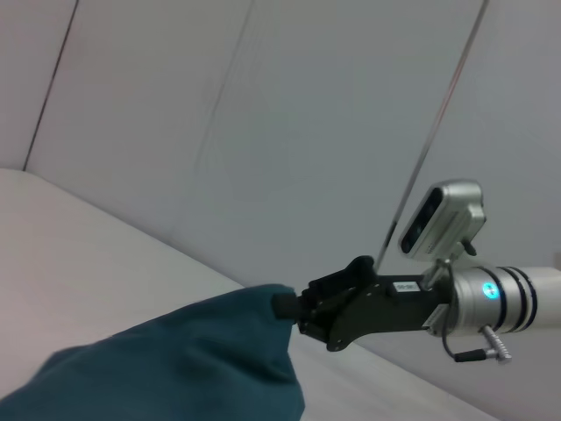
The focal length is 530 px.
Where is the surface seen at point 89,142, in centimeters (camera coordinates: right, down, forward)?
(-37.5, -14.5, 108.9)

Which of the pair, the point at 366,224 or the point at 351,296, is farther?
the point at 366,224

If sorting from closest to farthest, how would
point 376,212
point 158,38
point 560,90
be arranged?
1. point 560,90
2. point 376,212
3. point 158,38

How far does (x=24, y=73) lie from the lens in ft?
3.461

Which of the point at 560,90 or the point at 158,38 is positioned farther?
the point at 158,38

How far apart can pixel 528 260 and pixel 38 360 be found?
62.9cm

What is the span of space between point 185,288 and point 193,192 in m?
0.247

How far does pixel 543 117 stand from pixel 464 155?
113 millimetres

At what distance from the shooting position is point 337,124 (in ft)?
2.876

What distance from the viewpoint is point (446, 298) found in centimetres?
47.3

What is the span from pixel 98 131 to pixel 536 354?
0.871 metres

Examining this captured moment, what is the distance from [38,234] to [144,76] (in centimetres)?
40.6

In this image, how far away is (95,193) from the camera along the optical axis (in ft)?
3.557

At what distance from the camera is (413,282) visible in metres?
0.474

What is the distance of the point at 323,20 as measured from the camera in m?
0.894

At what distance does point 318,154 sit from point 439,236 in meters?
0.438

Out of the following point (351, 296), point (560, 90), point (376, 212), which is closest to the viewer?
point (351, 296)

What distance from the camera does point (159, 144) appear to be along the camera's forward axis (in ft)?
3.365

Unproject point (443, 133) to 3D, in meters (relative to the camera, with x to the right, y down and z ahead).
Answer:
(0.252, -0.120, 0.804)

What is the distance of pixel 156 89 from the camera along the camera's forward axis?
1.030 meters

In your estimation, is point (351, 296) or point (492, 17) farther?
point (492, 17)

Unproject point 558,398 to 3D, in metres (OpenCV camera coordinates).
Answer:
(0.387, 0.252, 0.734)

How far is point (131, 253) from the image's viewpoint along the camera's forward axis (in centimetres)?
86.6
